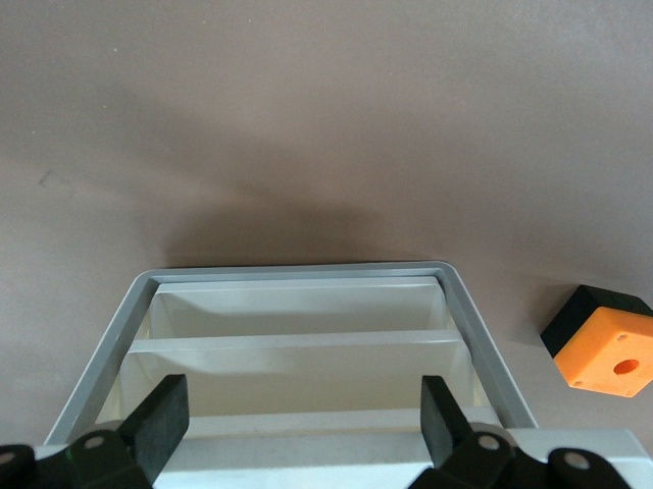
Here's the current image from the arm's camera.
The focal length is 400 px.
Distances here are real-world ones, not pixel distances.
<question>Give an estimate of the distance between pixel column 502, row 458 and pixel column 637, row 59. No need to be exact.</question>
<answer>Around 12 inches, point to point.</answer>
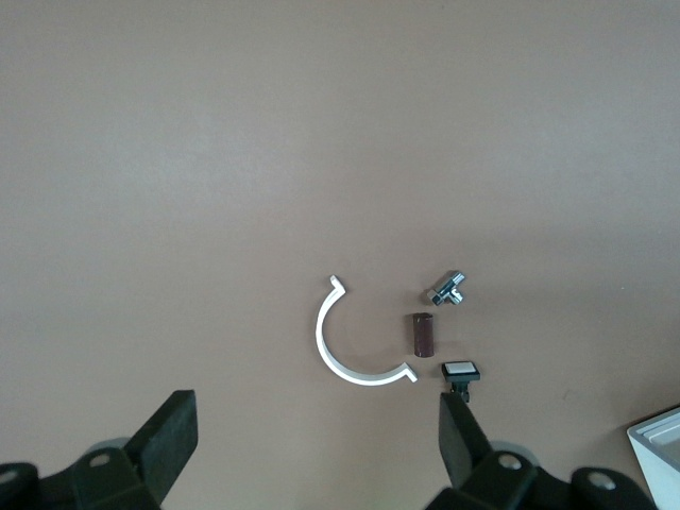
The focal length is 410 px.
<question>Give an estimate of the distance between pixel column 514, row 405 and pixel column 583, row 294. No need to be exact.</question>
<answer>Around 8 inches, point to point.</answer>
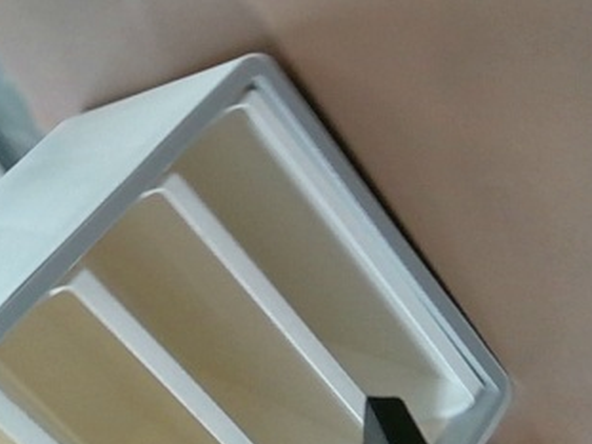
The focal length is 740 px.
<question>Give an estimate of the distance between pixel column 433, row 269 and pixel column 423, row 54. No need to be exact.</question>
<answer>Around 7 inches, point to point.</answer>
